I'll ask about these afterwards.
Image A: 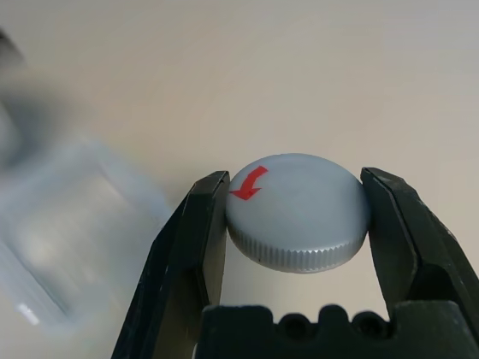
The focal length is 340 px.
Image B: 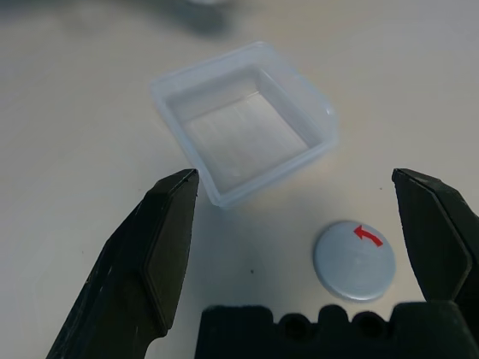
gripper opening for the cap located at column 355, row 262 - 2.1 inches
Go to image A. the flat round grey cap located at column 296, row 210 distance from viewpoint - 4.3 inches
